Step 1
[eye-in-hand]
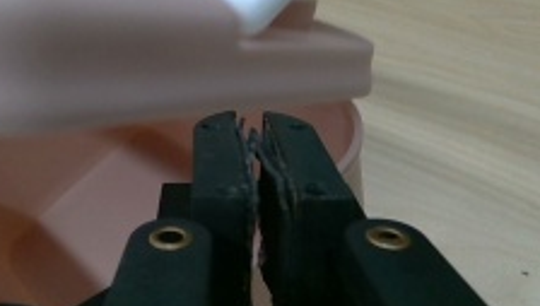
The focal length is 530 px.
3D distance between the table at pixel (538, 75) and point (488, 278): 14.7 centimetres
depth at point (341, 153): 21.6 centimetres
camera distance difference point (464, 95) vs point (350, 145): 15.7 centimetres
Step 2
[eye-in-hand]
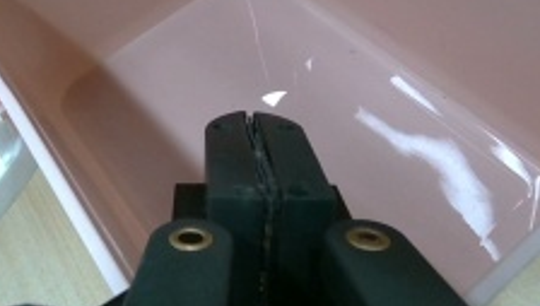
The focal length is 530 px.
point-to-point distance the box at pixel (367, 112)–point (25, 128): 18.0 centimetres
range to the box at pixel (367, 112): 24.2 centimetres
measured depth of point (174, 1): 28.4 centimetres
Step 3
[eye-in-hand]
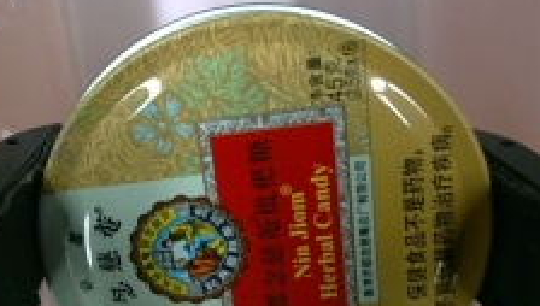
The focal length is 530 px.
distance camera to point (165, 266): 6.9 centimetres
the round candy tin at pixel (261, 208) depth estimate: 6.8 centimetres
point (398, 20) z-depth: 21.6 centimetres
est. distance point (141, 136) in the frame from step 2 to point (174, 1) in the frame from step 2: 8.5 centimetres
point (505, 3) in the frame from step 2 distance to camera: 18.9 centimetres
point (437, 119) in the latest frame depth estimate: 7.0 centimetres
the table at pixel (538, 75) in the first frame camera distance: 35.3 centimetres
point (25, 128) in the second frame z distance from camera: 8.3 centimetres
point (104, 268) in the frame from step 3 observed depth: 6.8 centimetres
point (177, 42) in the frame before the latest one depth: 27.7 centimetres
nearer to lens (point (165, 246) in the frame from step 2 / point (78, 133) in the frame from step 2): point (165, 246) in the frame from step 2
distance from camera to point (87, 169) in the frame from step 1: 36.8 centimetres
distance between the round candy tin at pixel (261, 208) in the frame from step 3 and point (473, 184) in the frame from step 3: 2.8 centimetres
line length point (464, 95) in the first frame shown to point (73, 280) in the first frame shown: 27.6 centimetres
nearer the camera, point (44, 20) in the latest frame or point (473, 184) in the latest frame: point (473, 184) in the latest frame
